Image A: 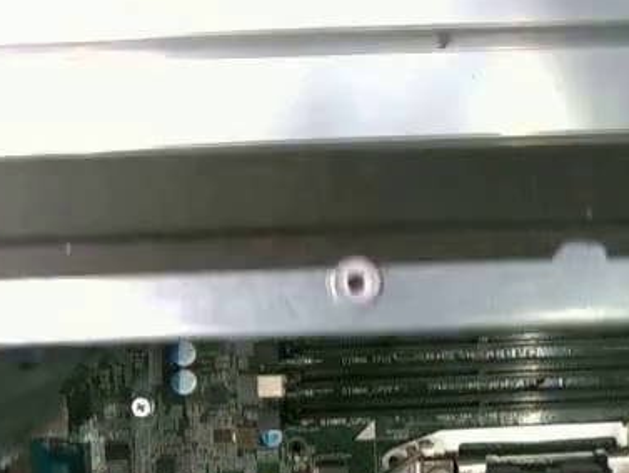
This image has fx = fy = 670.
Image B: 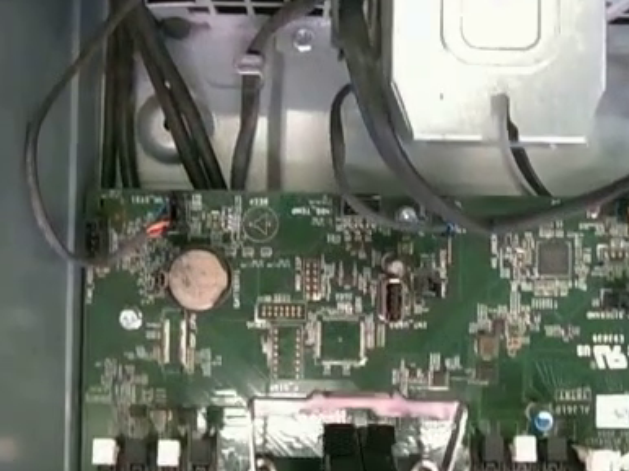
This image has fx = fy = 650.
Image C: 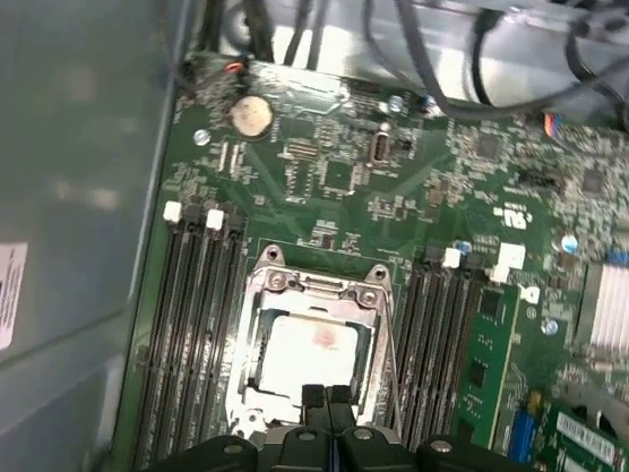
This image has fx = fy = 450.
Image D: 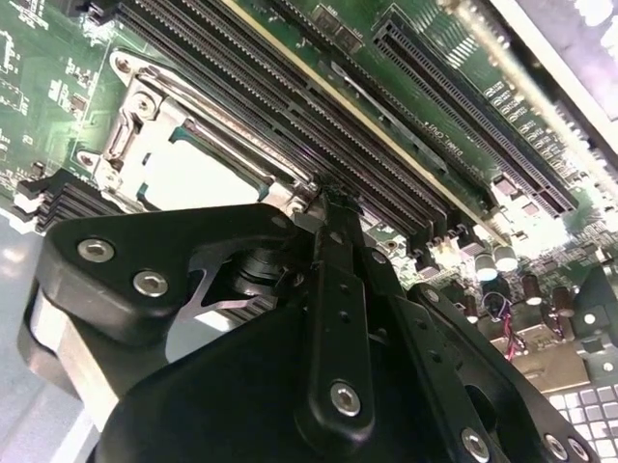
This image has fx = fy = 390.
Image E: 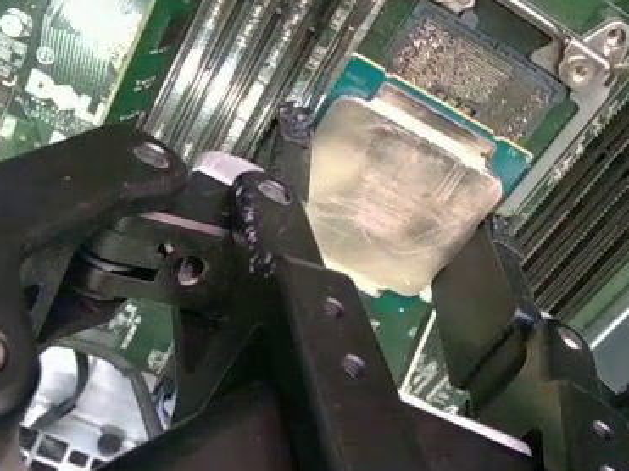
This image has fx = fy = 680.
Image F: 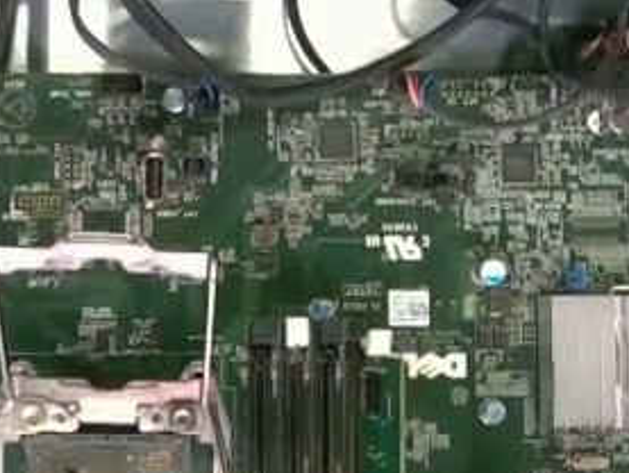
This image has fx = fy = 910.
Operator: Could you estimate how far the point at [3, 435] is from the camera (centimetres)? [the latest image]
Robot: 26.7
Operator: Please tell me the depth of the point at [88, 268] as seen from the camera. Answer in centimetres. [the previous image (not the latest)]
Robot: 9.8
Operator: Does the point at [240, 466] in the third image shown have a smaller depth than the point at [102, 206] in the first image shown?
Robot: nope
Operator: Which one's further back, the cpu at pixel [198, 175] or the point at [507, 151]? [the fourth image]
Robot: cpu at pixel [198, 175]
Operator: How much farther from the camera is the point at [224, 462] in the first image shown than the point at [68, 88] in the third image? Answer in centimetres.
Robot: 8.3
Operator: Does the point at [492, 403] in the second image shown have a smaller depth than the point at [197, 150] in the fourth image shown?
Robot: nope
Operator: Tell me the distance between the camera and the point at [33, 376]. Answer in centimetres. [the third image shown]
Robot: 14.1
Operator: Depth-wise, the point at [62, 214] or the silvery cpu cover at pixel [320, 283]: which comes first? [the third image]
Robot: point at [62, 214]
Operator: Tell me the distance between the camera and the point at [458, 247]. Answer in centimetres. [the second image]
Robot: 22.4
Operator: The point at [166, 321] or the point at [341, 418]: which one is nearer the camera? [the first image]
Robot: point at [166, 321]
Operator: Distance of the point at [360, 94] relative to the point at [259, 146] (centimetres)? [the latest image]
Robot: 3.6
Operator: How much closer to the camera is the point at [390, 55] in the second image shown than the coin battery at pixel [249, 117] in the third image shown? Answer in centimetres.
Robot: 8.0
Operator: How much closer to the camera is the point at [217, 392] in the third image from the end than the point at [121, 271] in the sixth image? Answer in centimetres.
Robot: 21.7
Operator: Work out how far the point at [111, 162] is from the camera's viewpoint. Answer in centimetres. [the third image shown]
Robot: 16.8
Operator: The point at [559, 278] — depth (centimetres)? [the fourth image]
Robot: 16.4
